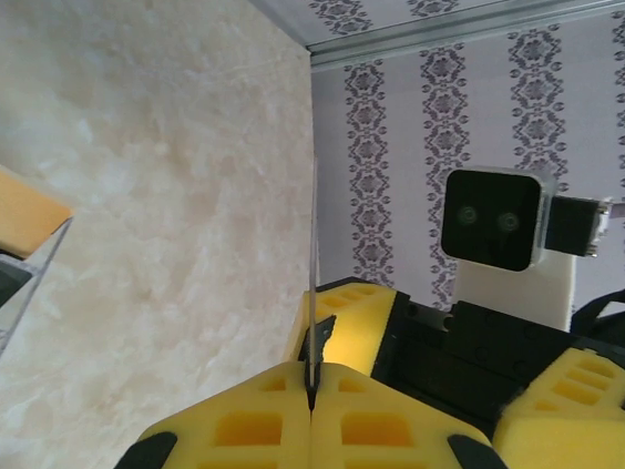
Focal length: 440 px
Query: is point column 577, row 202 closer than 30 centimeters to the camera
(A) Yes (B) No
Result: A
Query: Quick check: how far is point column 577, row 202 from point column 216, row 42?
(A) 20.1 centimeters (B) 42.0 centimeters
Result: B
Query: Can you tell if point column 216, row 42 is more than 90 centimeters away from the camera?
(A) Yes (B) No
Result: B
Query: What depth does the camera see point column 437, row 322 at?
(A) 12.6 centimeters (B) 20.8 centimeters (C) 57.2 centimeters (D) 34.5 centimeters
Result: B
Query: Is point column 233, row 125 nearer the camera than point column 402, row 445 is?
(A) Yes (B) No
Result: B
